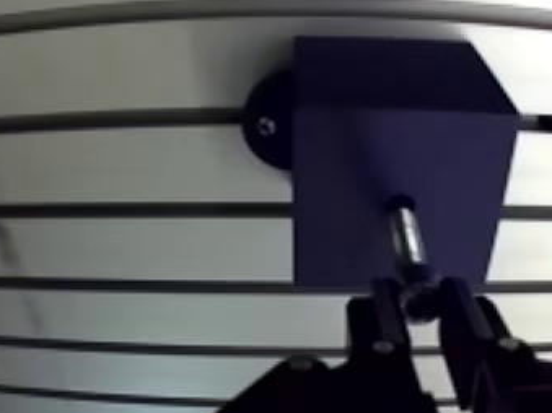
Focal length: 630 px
### The slotted table located at column 28, row 239 or the dark blue block located at column 394, row 142: which one is farther away from the camera?
slotted table

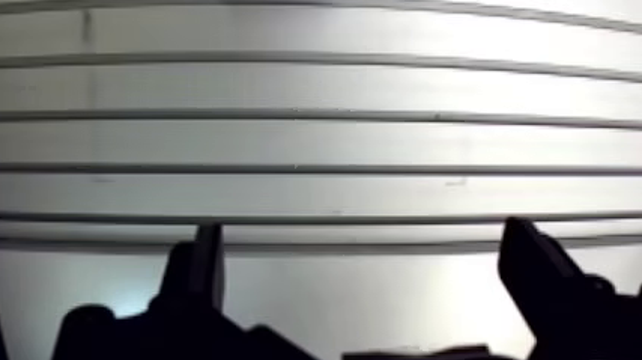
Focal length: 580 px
### The spot at pixel column 621, row 121 or the spot at pixel column 109, row 9: which one is farther away from the camera?
spot at pixel column 621, row 121

